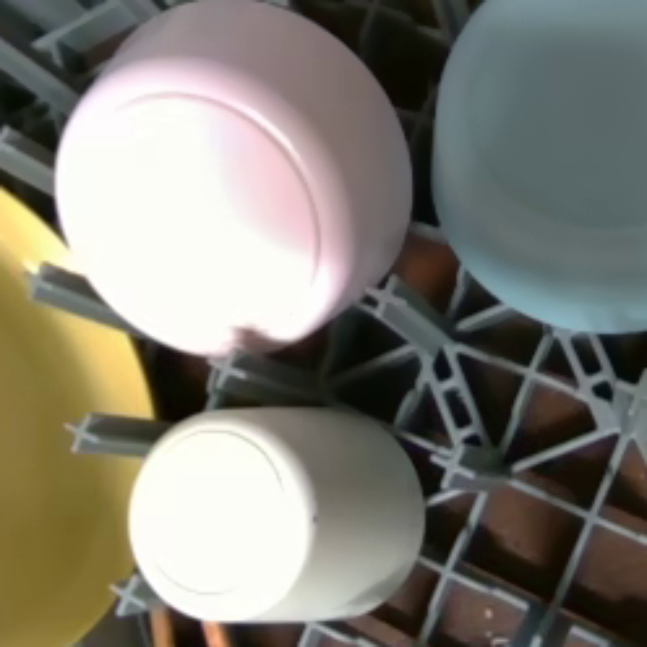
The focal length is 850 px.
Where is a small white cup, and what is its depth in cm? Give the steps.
Pixel: (277, 507)
Endpoints: (273, 411), (279, 620)
Apparent size = sqrt((279 - 273)^2 + (620 - 411)^2) = 209 px
Actual size ≈ 5.7 cm
Distance from the camera = focal length * actual size / apparent size = 850 * 5.7 / 209 = 23.2 cm
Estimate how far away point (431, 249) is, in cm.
33.1
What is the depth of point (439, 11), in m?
0.30
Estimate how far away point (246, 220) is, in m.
0.25
